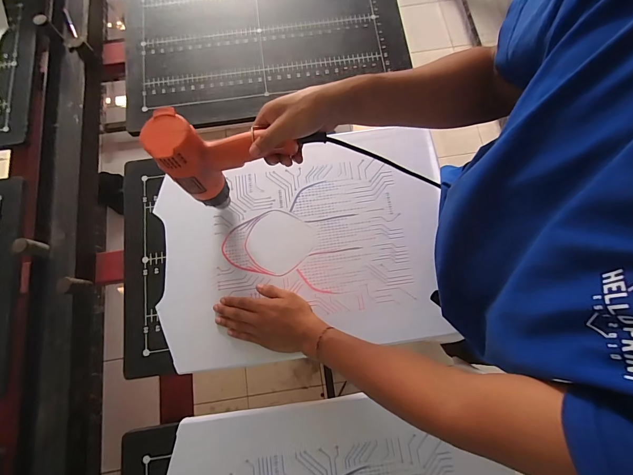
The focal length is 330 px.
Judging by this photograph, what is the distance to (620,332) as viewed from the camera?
212mm

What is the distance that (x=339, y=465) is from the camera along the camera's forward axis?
51.0 centimetres

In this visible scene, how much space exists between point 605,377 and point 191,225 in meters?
0.587

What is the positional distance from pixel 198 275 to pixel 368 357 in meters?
0.334

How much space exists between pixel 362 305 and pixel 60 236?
567mm

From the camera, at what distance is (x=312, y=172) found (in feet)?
2.067

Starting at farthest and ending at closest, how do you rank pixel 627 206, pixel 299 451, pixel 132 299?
pixel 132 299 > pixel 299 451 > pixel 627 206

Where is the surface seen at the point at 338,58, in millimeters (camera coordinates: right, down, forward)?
(46, -380, 693)

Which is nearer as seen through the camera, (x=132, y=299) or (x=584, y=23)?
(x=584, y=23)

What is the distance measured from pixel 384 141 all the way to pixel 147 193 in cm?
47.4

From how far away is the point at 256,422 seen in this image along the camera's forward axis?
1.706 ft

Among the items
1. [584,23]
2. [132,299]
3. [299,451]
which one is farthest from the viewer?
[132,299]

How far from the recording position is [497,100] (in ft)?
1.416

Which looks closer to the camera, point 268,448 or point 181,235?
point 268,448

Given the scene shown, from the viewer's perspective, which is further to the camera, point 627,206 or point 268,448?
point 268,448

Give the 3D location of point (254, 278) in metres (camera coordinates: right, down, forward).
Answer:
(-0.111, 0.072, 0.579)

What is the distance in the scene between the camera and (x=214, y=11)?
2.403 ft

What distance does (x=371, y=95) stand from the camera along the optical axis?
15.77 inches

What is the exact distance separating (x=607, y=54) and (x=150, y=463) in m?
0.727

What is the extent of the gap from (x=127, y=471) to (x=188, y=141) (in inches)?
20.34

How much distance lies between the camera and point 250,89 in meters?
0.684

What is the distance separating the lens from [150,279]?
58.4cm

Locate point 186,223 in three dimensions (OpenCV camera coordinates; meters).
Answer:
(-0.243, -0.027, 0.607)
